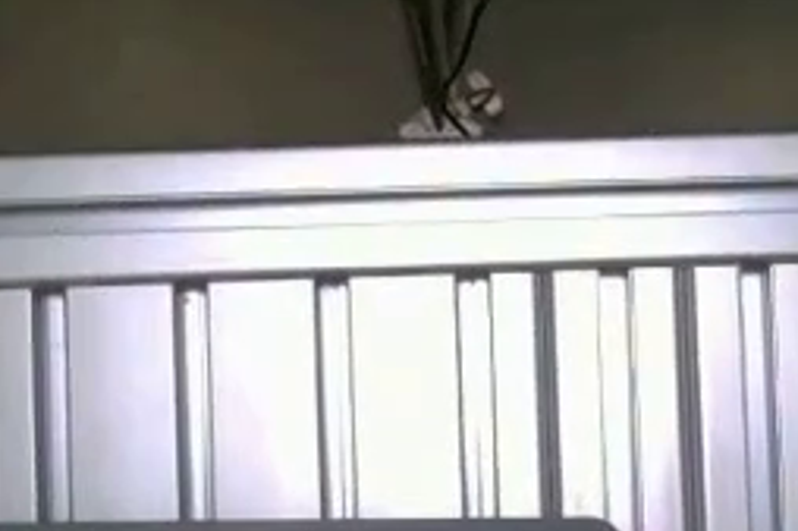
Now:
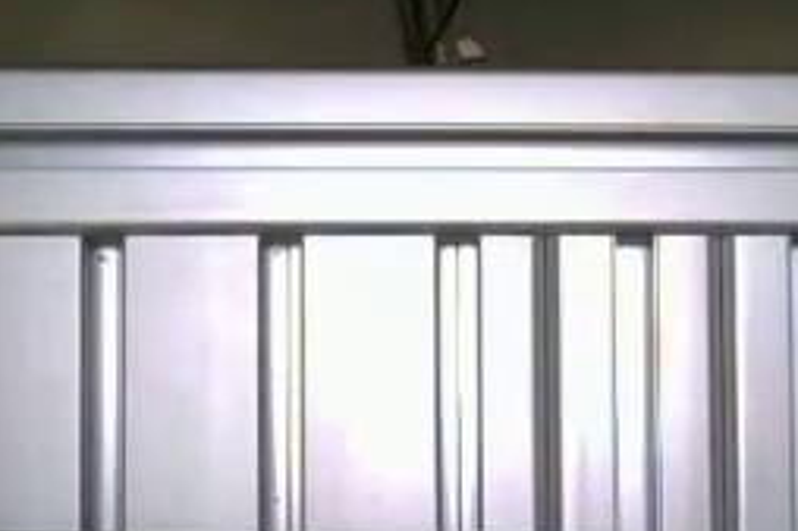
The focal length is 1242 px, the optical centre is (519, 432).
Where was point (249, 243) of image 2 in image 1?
[306, 285]
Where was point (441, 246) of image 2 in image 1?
[459, 282]
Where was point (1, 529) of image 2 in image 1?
[116, 518]
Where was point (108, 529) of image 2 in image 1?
[200, 515]
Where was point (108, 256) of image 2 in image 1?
[193, 298]
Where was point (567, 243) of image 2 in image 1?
[559, 277]
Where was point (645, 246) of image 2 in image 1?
[623, 277]
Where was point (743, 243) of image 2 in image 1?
[701, 272]
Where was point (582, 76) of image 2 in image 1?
[569, 143]
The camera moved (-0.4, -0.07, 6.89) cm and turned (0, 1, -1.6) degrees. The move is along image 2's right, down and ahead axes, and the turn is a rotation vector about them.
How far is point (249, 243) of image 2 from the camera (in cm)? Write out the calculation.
Match in image 1: (306, 285)
Lens distortion: small
Corrected for the turn = (306, 285) rotated by (0, -1, 1.6) degrees = (288, 278)
Parallax in x = 288 - 249 = 39 px
Pixels from centre = 288 - 519 = -231 px
Depth = (focal length × move right - pixels from centre × move ahead) / parallax = (1242 × (-0.4) - (-231) × 6.89) / 39 = (-496.8 - (-1591.59)) / 39 = 1094.79 / 39 = 28.1 cm
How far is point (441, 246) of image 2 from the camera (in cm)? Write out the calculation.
Match in image 1: (459, 282)
Lens distortion: small
Corrected for the turn = (459, 282) rotated by (0, -1, 1.6) degrees = (441, 280)
Parallax in y = 280 - 246 = 34 px
Pixels from centre = 280 - 432 = -152 px
Depth = (focal length × move down - pixels from centre × move ahead) / parallax = (1242 × (-0.07) - (-152) × 6.89) / 34 = (-86.94 - (-1047.28)) / 34 = 960.34 / 34 = 28.2 cm
